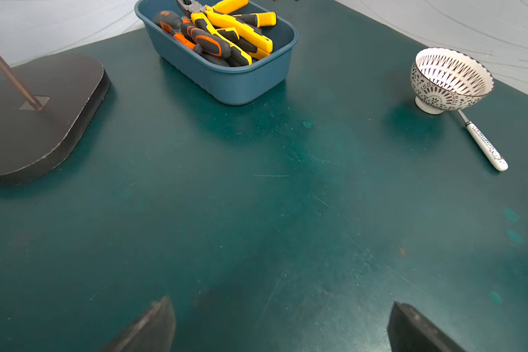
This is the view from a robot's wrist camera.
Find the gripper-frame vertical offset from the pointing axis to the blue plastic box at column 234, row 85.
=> To line the gripper up with the blue plastic box at column 234, row 85 in its own frame, it must move 63 mm up.
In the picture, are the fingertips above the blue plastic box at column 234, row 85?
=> No.
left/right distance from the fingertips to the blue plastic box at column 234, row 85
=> The left/right displacement of the blue plastic box at column 234, row 85 relative to the tool tip is 63 mm to the left.
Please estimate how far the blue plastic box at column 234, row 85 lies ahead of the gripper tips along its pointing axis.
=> The fingertips would draw even with the blue plastic box at column 234, row 85 after a forward move of 270 mm.
